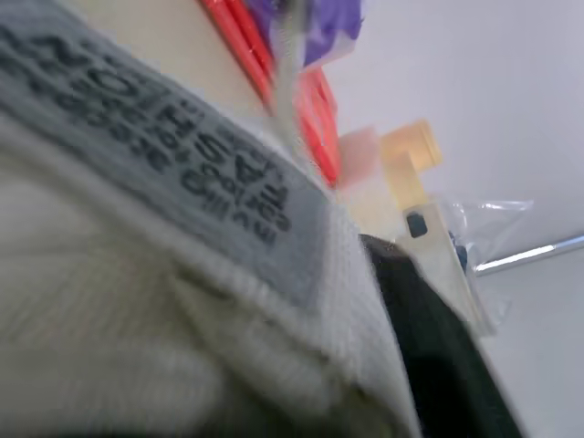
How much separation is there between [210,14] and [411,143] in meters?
0.24

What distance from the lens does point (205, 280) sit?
6.0 centimetres

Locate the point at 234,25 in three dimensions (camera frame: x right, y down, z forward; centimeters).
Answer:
(-4.2, -13.7, 25.0)

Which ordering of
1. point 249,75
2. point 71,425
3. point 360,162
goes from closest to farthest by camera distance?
point 71,425
point 249,75
point 360,162

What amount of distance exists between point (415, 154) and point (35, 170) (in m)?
0.38

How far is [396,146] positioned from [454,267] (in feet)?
0.52

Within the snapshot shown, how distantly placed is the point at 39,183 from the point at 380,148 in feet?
1.12

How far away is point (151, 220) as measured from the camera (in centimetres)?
6.1

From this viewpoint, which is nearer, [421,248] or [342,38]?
[342,38]

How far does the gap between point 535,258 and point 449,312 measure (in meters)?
0.98

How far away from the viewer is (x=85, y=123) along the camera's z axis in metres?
0.06

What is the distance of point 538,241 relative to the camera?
85.4cm

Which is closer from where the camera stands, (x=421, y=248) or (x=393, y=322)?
(x=393, y=322)

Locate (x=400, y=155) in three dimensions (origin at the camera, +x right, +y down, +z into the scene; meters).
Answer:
(0.111, -0.067, 0.374)

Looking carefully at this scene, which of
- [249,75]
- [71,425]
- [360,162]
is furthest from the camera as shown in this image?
[360,162]

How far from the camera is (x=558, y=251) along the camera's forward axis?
0.84 meters

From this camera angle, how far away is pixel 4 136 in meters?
0.06

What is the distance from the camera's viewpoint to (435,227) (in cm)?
40.0

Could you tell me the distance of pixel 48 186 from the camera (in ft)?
0.21

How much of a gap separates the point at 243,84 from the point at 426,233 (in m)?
0.26

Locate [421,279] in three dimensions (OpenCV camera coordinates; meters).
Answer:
(0.023, 0.011, 0.065)

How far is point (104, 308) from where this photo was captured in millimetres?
62

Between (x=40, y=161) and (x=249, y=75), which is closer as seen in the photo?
(x=40, y=161)
